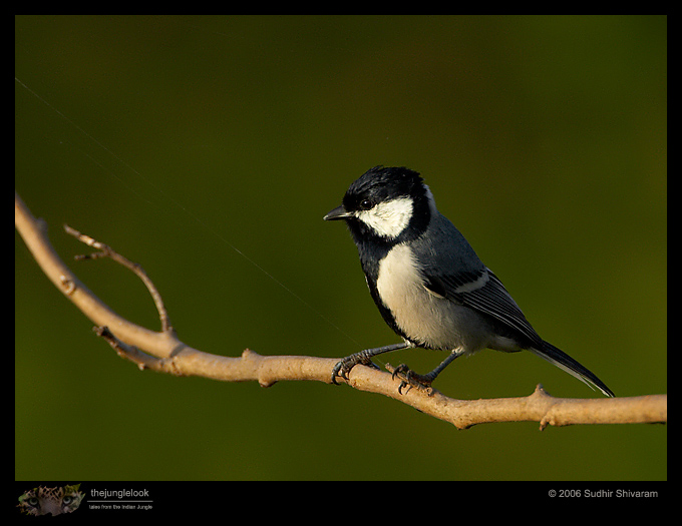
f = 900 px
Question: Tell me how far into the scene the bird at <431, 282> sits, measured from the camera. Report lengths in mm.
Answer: 352 mm

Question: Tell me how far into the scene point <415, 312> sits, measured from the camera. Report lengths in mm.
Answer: 348 mm

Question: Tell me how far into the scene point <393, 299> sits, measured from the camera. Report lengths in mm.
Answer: 346 mm

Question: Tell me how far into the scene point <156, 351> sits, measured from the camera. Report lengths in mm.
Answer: 356 mm

